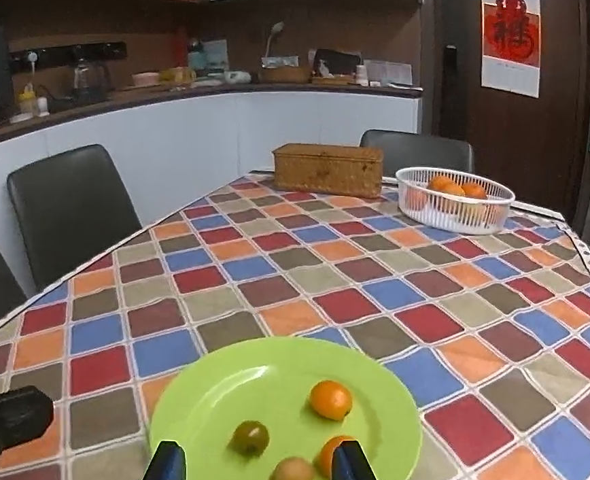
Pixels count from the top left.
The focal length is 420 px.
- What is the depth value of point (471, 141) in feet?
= 7.2
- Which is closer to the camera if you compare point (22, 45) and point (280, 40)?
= point (22, 45)
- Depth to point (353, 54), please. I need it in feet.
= 6.7
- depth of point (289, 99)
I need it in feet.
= 6.5
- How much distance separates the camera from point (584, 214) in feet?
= 6.2
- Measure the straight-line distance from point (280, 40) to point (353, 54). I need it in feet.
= 1.3
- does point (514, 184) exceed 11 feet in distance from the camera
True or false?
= false
